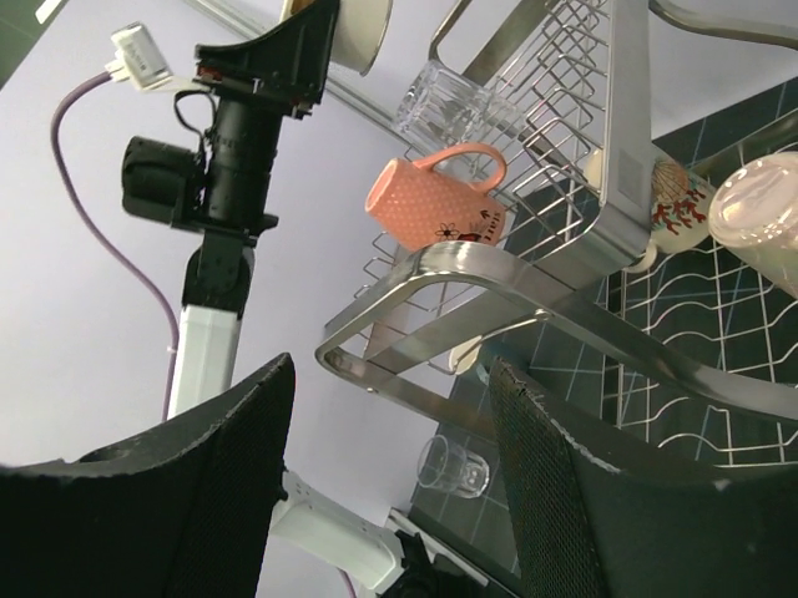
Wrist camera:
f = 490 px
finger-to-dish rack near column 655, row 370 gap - 0.177 metres
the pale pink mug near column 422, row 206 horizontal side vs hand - right
